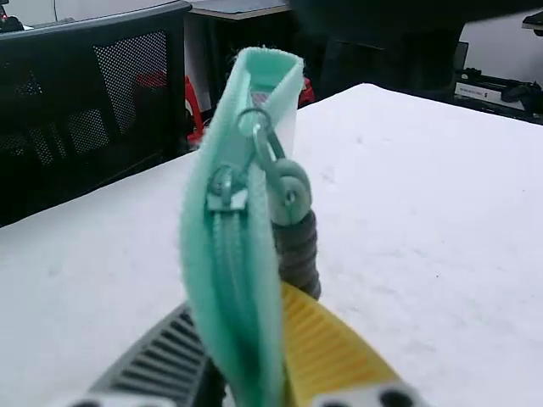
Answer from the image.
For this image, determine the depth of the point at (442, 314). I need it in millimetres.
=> 311
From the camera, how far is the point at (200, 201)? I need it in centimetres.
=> 10.0
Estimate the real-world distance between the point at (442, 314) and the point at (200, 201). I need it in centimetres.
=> 27.7
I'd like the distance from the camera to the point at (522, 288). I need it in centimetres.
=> 32.8
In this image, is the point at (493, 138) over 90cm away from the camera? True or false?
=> False.
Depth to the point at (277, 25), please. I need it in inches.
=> 78.4
